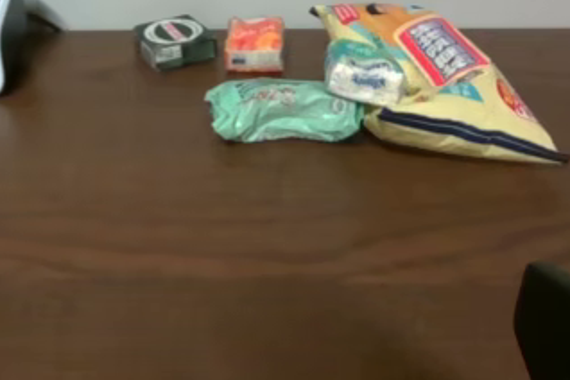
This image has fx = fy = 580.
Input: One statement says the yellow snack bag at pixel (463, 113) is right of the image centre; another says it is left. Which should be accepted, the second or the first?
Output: The first.
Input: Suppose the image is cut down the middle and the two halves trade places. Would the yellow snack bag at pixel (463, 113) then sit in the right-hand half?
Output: No.
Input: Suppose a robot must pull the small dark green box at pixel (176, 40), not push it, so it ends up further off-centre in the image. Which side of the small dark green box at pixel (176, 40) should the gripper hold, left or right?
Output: Left.
